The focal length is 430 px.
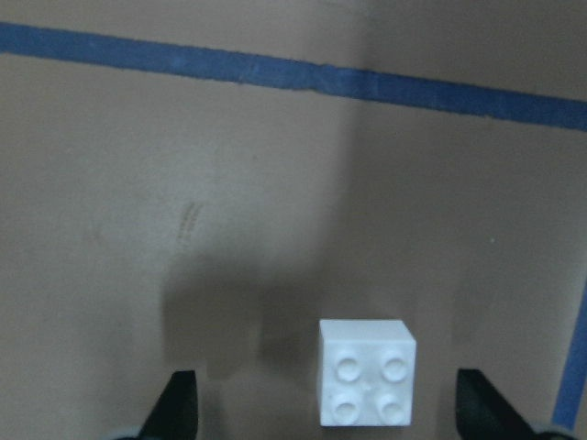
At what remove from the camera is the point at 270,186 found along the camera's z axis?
159 millimetres

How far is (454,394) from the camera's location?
174mm

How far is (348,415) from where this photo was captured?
15.0 centimetres

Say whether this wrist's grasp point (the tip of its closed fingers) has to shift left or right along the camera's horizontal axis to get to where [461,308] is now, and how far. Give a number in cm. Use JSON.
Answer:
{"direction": "right", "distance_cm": 5.3}

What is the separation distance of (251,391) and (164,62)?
5.11 inches

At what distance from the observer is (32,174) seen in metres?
0.16

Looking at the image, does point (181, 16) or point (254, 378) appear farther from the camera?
point (254, 378)

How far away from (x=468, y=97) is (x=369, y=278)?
3.00 inches

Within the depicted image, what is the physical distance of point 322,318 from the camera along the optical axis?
0.550 feet

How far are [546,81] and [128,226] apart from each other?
0.16 metres

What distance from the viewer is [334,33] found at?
15.1 centimetres

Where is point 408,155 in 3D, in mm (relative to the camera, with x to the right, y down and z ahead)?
(42, -25, 158)

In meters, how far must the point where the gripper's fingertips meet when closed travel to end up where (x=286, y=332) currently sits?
0.02

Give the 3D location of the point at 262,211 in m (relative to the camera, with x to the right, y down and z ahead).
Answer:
(-0.012, -0.004, 0.160)

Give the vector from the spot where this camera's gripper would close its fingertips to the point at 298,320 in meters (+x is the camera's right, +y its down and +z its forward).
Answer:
(-0.011, -0.019, 0.007)

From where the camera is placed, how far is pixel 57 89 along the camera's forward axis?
0.498 ft

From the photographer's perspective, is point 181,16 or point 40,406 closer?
point 181,16

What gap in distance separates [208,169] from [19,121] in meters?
0.07

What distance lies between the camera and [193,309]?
6.51 inches

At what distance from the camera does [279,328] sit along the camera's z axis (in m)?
0.17

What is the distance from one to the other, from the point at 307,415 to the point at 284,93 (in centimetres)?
12.8

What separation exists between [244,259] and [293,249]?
1.9 centimetres

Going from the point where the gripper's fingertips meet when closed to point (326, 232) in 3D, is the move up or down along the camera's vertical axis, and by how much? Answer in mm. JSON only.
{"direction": "up", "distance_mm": 53}

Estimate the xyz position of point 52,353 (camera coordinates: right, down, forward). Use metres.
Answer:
(-0.095, 0.052, 0.167)
